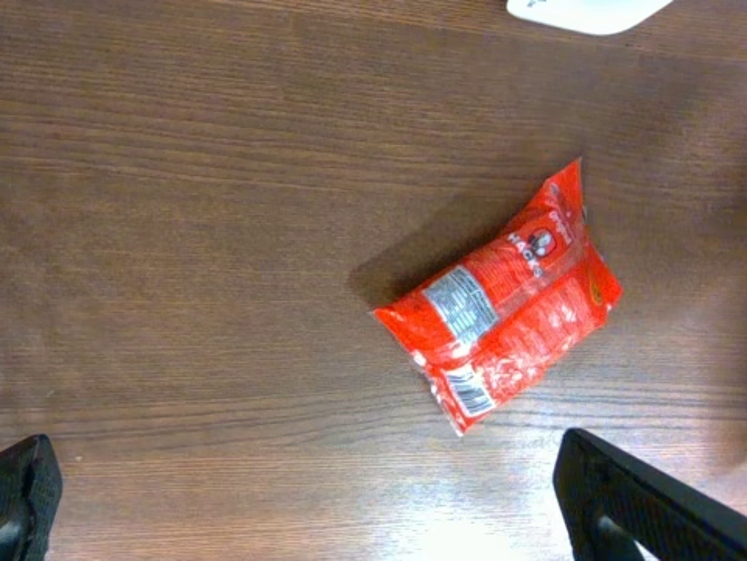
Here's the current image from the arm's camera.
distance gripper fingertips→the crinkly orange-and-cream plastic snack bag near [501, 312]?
The distance from the fingertips to the crinkly orange-and-cream plastic snack bag near [501, 312] is 24.8 centimeters.

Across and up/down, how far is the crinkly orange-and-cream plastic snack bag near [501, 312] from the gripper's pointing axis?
In the gripper's frame, pointing the fingers straight at the crinkly orange-and-cream plastic snack bag near [501, 312] calls for a shift of 11.8 centimeters right and 8.3 centimeters down.

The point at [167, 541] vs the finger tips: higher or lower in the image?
The point at [167, 541] is lower in the image.

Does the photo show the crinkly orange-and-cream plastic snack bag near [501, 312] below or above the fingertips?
In the photo, the crinkly orange-and-cream plastic snack bag near [501, 312] is above the fingertips.

